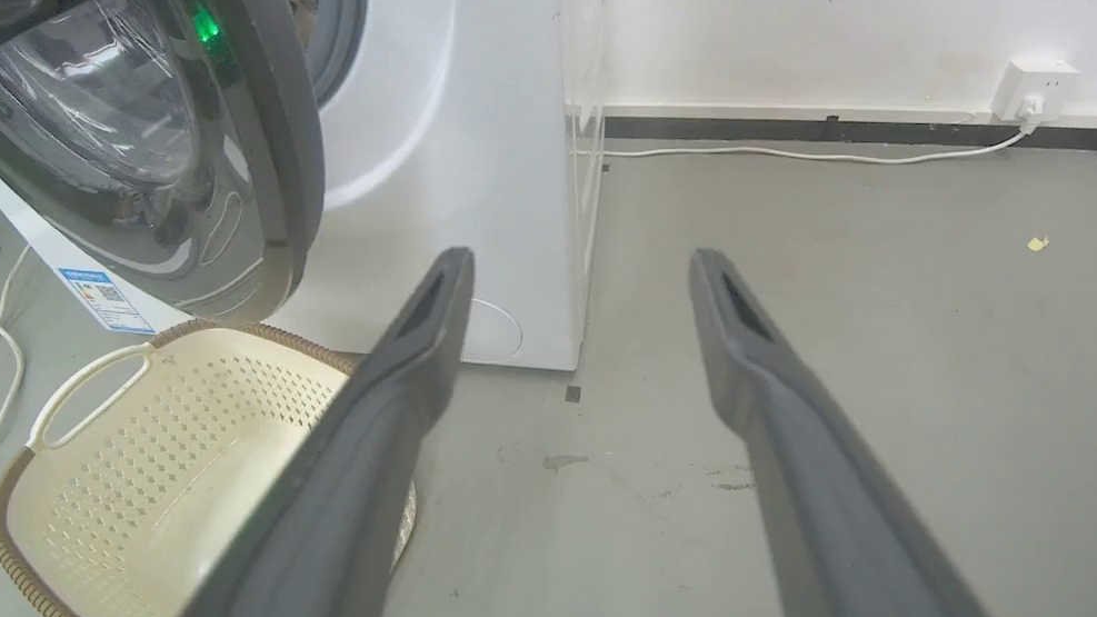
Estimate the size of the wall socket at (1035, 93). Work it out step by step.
Physical size ≈ 9.8 cm
Endpoints: (1034, 121), (1037, 59)
Size in pixels = √((1037 − 1034)² + (121 − 59)²) = 62 px
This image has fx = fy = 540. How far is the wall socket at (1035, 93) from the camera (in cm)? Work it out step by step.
Depth = focal length × physical size ÷ size in pixels = 540 × 9.8 ÷ 62 = 85.4 cm
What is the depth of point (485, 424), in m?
0.597
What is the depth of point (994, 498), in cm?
50.4
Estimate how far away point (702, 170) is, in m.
0.935
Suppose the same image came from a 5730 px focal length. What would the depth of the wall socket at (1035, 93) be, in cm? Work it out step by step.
Depth = focal length × physical size ÷ size in pixels = 5730 × 9.8 ÷ 62 = 905.7 cm
